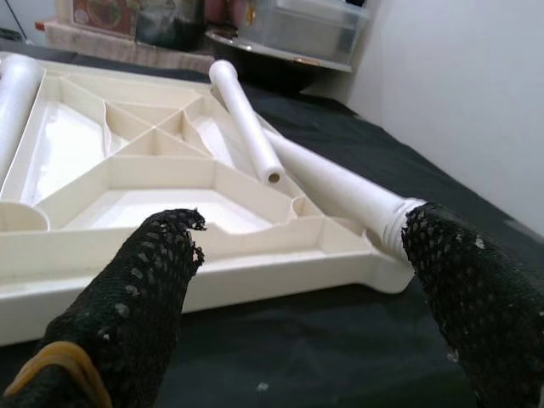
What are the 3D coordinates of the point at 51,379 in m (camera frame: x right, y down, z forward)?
(-0.035, 0.028, 0.053)

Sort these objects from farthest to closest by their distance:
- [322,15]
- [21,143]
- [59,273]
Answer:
[322,15]
[21,143]
[59,273]

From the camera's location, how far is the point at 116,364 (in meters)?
0.058

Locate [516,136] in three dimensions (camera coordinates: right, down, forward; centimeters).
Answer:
(38.9, -10.2, 55.9)

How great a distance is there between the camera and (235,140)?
0.444 meters

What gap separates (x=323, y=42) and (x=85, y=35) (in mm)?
724

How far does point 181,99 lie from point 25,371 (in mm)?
554

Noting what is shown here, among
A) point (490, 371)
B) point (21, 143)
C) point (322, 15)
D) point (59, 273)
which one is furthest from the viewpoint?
point (322, 15)

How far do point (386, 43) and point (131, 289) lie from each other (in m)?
0.908

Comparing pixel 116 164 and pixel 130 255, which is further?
pixel 116 164

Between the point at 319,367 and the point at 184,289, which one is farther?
the point at 319,367

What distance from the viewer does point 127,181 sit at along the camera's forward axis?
0.331 m

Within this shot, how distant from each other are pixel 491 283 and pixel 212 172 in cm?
32.5

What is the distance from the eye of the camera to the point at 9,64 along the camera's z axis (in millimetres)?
453

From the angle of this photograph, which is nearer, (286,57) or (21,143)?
(21,143)

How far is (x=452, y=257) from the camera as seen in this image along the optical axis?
0.257 feet

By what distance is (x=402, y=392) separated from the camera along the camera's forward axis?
219 mm

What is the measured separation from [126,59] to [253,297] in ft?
3.632

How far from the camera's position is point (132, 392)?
6.0 centimetres

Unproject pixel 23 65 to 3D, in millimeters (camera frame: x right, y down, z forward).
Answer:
(-340, -180, 458)

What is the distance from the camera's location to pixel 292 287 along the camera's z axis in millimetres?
250

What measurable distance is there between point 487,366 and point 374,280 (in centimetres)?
21.9

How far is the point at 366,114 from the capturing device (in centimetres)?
88.7
